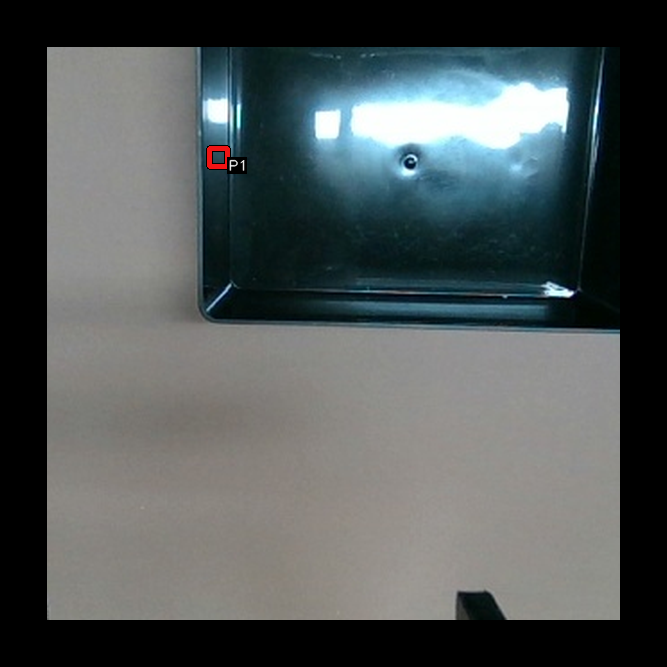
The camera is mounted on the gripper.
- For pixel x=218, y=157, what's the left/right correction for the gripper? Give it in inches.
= 1.9 left
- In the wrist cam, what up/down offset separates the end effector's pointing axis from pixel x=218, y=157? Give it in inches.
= 6.7 up
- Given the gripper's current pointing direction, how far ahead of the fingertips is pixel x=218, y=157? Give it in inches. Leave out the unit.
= 16.1
